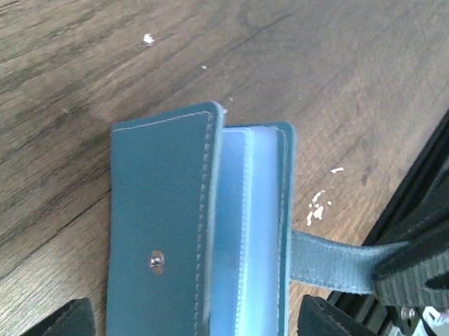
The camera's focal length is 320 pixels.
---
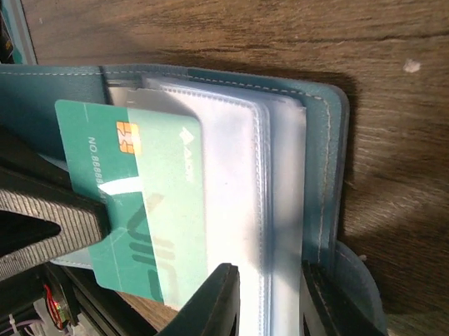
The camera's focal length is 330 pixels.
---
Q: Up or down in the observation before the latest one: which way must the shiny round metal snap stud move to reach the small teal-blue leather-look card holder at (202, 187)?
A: up
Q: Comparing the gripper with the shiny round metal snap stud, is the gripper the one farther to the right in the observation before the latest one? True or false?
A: True
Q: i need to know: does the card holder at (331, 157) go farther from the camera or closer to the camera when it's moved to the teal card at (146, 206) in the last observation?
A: farther
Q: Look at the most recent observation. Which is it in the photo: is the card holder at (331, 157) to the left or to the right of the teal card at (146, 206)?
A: right
